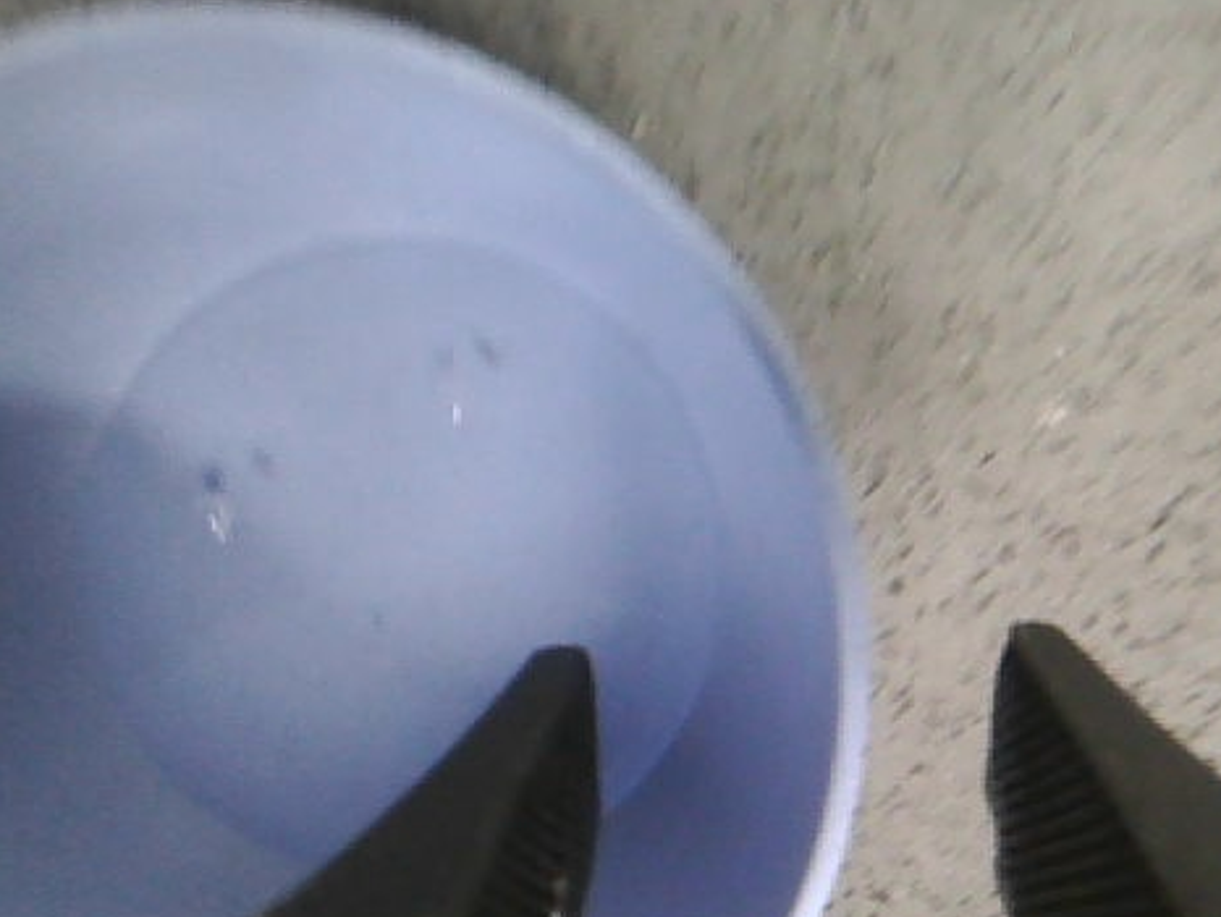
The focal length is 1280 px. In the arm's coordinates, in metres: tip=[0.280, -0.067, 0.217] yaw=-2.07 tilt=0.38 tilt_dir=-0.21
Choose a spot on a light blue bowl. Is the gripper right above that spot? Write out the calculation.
Light blue bowl: at (365, 389)
Where the gripper would land: (831, 665)
Offset right in the image ~ -0.079 m
Offset up in the image ~ 0.033 m
Image right, in the arm's axes = (cos(yaw), sin(yaw)) = (cos(-2.07), sin(-2.07)) = (-0.479, -0.878)
Image up, in the arm's axes = (-sin(yaw), cos(yaw)) = (0.878, -0.479)
Move = offset right * image right + offset up * image up = -0.079 * (-0.479, -0.878) + 0.033 * (0.878, -0.479) = (0.067, 0.054) m
New position = tip + move = (0.280, -0.067) + (0.067, 0.054) = (0.347, -0.013) m
Length of the move = sqrt(0.067**2 + 0.054**2) = 0.086 m
Lined up (within 0.02 m)? 0.086 >= 0.02, so no
